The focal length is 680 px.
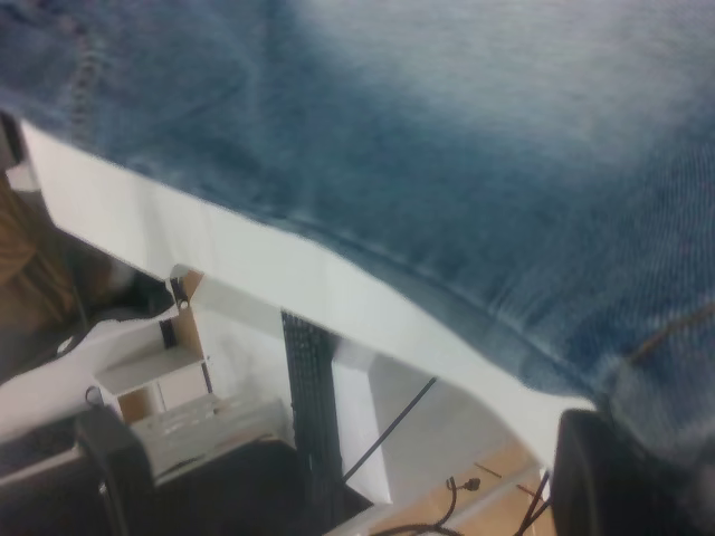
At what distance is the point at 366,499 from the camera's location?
1325mm

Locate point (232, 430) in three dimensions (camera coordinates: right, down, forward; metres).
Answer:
(-0.235, 0.311, 1.350)

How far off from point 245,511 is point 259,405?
0.884 ft

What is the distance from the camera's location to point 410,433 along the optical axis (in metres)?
1.24

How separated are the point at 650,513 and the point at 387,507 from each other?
1.25 meters

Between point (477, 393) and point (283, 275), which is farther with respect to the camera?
point (283, 275)

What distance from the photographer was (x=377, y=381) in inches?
45.81

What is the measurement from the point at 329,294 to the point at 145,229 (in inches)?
10.54

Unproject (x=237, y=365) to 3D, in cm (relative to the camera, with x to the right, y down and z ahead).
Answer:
(-25.9, 20.9, 154.4)

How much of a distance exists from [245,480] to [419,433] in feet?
1.07

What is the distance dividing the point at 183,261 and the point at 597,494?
0.45 metres

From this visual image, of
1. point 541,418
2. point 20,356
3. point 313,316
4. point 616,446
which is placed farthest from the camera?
point 20,356

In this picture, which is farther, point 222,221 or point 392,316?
point 222,221

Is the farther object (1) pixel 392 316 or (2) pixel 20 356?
(2) pixel 20 356

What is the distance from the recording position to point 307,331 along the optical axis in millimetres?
1175

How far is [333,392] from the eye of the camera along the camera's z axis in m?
1.26

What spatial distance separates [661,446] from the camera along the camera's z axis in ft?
0.38

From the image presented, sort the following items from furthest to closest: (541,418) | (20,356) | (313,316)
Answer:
(20,356), (313,316), (541,418)

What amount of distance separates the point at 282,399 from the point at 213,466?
0.752 feet

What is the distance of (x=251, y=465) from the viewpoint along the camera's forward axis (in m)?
1.25

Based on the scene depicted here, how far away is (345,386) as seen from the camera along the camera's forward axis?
122.4cm

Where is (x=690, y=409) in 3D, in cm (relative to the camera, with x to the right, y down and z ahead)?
(5.7, 2.3, 11.5)

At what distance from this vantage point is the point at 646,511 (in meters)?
0.09
